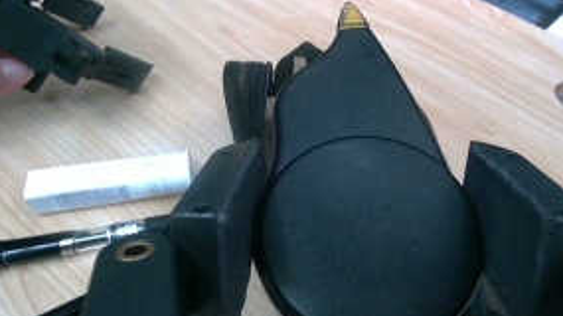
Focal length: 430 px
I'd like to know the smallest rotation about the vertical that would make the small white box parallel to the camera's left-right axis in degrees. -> 9
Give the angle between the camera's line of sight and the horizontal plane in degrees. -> 50
